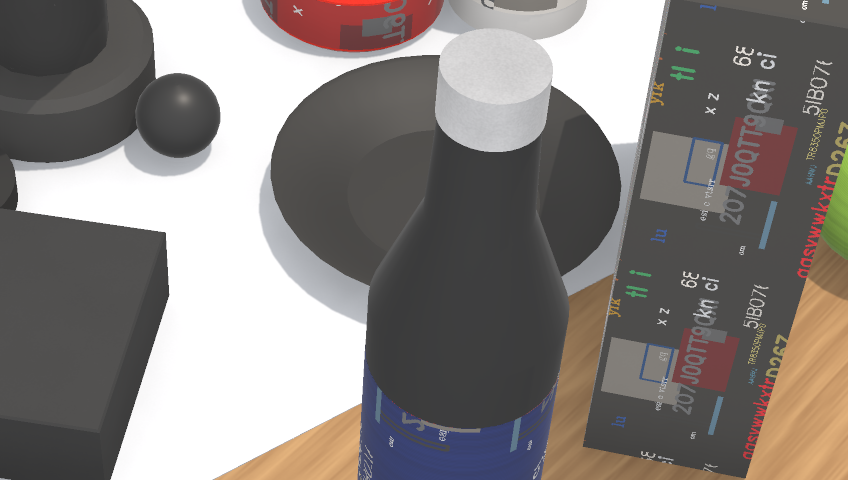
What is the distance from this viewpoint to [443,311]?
53.7cm

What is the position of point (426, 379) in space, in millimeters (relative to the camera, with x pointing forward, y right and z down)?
(550, 1, 40)

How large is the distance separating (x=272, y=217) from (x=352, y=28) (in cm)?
10.6

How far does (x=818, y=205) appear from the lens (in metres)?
0.595

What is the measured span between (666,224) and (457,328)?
0.106m

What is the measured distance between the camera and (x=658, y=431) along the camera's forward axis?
0.688 m

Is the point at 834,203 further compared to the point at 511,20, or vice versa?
the point at 511,20

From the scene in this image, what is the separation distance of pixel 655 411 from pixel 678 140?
5.17 inches

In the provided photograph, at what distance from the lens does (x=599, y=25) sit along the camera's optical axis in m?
0.871

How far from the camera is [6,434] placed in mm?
658

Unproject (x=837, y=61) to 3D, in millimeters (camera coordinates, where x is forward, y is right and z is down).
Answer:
(553, 120, -52)

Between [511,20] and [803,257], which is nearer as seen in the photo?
[803,257]

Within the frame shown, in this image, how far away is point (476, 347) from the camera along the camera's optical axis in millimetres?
541

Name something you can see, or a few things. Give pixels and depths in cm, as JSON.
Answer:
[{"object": "bottle", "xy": [470, 285], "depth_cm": 53.2}]

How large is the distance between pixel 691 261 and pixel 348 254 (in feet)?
0.553

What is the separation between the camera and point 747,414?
672 millimetres

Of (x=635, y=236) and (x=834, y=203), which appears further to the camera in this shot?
(x=834, y=203)

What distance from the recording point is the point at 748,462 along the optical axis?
0.691 metres
